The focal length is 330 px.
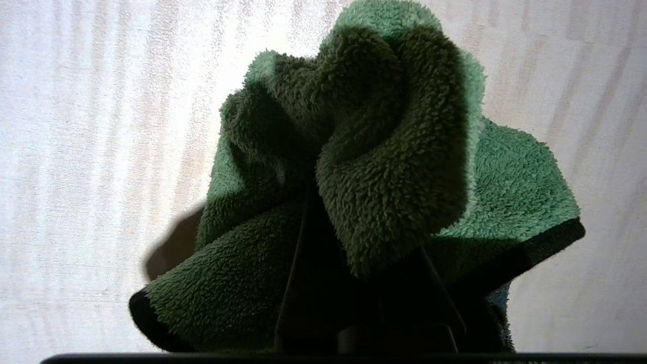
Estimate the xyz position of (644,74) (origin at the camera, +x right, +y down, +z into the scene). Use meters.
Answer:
(0.135, -0.046, 0.134)

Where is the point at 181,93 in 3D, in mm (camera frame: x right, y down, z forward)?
(-52, -33, 119)

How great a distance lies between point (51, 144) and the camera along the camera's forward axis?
119mm

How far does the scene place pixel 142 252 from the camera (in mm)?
134

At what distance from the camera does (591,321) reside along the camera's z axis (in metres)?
0.167

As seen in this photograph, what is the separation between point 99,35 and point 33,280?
0.335 ft

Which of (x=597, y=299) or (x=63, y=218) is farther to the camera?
(x=597, y=299)

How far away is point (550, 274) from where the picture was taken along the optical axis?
157mm

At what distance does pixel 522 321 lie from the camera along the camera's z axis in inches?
6.40

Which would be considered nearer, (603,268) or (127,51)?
(127,51)

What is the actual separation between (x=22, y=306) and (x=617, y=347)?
11.47 inches

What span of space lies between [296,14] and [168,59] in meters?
0.049

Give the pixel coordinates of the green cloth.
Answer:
[384, 167]

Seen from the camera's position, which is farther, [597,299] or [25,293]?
[597,299]

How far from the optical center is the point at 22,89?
4.47 inches

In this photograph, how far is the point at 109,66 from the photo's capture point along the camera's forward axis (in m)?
0.114

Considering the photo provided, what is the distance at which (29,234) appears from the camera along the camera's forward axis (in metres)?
0.127
